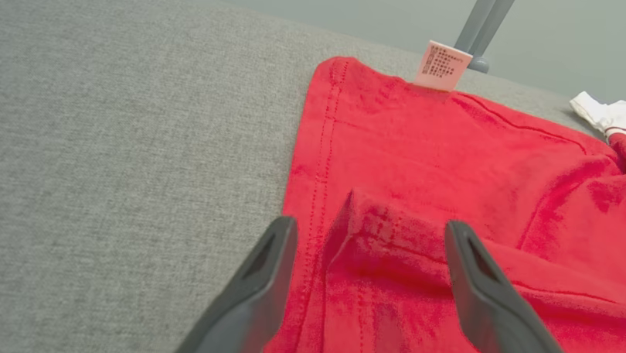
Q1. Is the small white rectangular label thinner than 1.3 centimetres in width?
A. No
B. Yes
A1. A

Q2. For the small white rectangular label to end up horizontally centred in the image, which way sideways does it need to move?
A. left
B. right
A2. A

